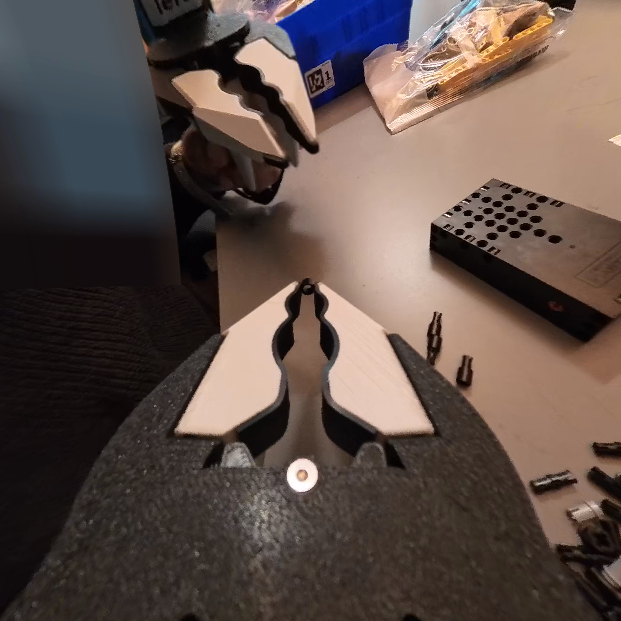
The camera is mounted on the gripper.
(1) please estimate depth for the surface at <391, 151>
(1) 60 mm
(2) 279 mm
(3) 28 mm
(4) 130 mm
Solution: 2
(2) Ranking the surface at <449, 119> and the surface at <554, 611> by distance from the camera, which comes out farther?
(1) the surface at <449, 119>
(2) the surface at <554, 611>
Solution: 1
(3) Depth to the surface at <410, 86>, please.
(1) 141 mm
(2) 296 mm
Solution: 2
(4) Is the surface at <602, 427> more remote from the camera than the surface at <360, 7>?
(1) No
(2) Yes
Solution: 1
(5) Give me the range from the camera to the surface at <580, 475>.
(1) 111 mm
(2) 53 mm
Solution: 1
